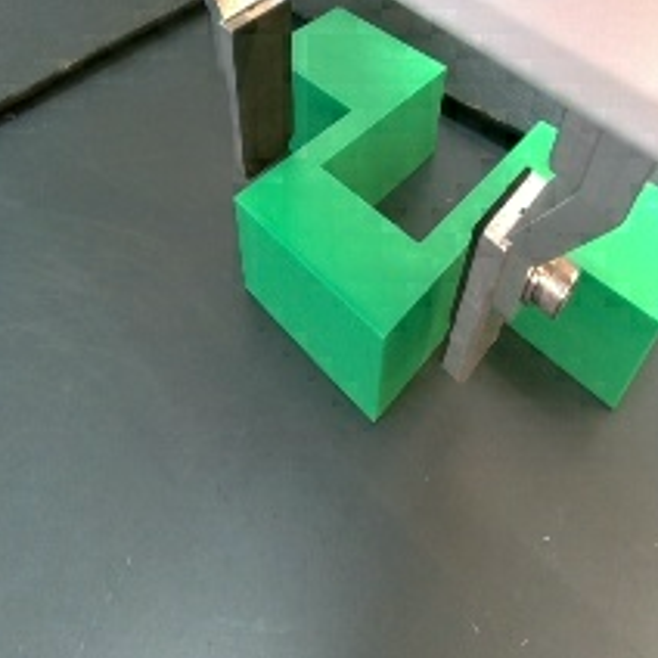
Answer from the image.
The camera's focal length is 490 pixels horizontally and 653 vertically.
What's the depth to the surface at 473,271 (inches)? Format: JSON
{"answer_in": 4.5}
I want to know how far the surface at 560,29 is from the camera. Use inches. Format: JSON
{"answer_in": 2.5}
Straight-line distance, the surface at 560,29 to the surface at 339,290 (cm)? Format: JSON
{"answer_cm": 7.7}
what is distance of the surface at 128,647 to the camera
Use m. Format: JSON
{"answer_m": 0.114}
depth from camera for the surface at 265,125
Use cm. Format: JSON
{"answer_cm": 16.1}
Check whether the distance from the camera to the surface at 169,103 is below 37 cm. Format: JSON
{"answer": true}
